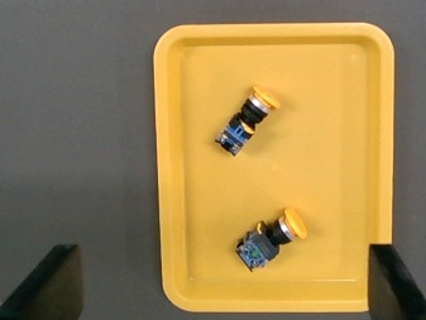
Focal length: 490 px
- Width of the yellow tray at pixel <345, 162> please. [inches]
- That'd be about 10.5 in.
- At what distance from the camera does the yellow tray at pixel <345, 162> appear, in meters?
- The yellow tray at pixel <345, 162> sits about 0.576 m away.
